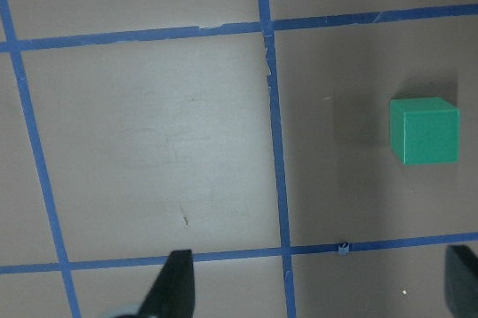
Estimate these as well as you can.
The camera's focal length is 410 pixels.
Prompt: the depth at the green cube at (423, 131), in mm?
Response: 360

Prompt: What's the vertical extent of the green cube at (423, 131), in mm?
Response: 50

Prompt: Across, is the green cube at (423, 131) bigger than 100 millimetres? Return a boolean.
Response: false

